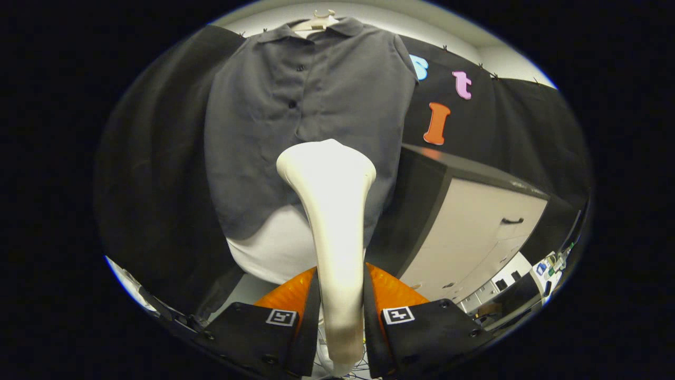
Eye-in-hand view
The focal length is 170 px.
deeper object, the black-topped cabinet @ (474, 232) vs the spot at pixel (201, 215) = spot at pixel (201, 215)
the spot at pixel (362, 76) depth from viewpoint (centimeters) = 26
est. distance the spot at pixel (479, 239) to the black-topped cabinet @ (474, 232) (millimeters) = 48
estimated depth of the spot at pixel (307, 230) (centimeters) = 36
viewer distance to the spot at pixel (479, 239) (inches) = 12
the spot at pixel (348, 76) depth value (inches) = 10
